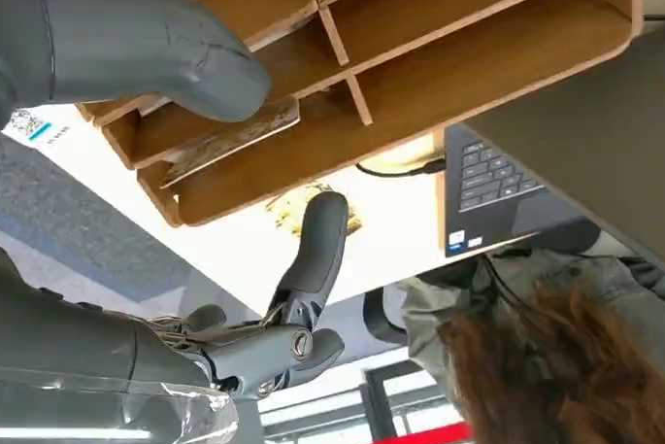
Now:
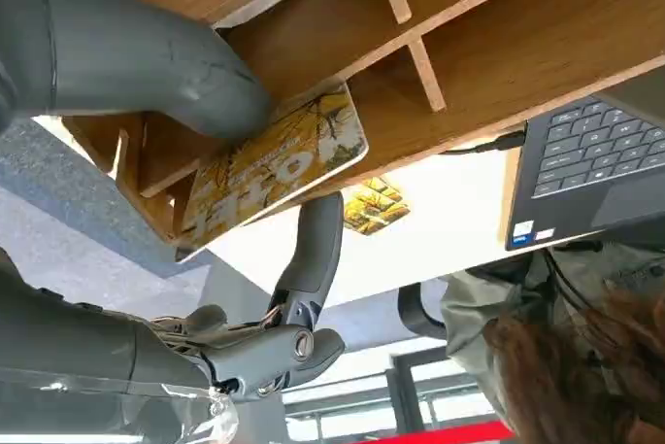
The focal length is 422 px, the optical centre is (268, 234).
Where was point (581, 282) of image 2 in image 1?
[516, 283]
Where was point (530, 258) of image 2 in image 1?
[474, 266]
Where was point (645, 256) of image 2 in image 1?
[566, 260]
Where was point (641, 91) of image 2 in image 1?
[500, 136]
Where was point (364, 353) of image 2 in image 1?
[339, 368]
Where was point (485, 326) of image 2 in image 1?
[440, 327]
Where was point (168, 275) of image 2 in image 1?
[141, 299]
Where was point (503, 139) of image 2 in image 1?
[429, 165]
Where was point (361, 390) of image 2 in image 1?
[337, 407]
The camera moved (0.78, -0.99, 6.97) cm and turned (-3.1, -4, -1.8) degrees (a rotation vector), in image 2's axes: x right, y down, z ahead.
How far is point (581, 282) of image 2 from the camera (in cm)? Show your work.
Same point in image 1: (516, 283)
Lens distortion: small
With the camera's turn undone = (516, 283) rotated by (3.1, 4, 1.8) degrees = (554, 270)
Parallax in x = 554 - 581 = -27 px
Pixels from centre = 554 - 268 = 286 px
Depth = (focal length * move right - pixels from centre * move ahead) / parallax = (422 * 0.78 - 286 * 6.97) / (-27) = (329.16 - 1993.42) / (-27) = -1664.26 / (-27) = 61.6 cm
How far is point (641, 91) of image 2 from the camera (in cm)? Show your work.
Same point in image 1: (500, 136)
Lens distortion: small
With the camera's turn undone = (500, 136) rotated by (3.1, 4, 1.8) degrees = (547, 115)
Parallax in x = 547 - 641 = -94 px
Pixels from centre = 547 - 268 = 279 px
Depth = (focal length * move right - pixels from centre * move ahead) / parallax = (422 * 0.78 - 279 * 6.97) / (-94) = (329.16 - 1944.63) / (-94) = -1615.47 / (-94) = 17.2 cm
